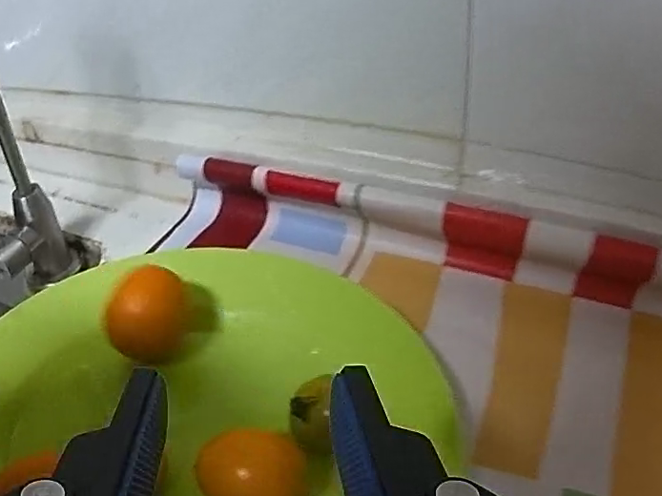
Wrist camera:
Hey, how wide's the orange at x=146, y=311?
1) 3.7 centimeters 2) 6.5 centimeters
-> 1) 3.7 centimeters
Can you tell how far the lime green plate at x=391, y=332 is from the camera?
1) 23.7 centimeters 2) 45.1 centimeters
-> 1) 23.7 centimeters
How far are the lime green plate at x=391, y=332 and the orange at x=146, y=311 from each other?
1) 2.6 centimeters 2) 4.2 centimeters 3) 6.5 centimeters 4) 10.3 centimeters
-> 4) 10.3 centimeters
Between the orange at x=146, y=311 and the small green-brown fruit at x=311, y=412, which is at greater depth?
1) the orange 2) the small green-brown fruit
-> 1) the orange
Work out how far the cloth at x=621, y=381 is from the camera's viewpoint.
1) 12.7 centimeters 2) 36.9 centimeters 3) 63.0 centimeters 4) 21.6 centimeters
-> 4) 21.6 centimeters
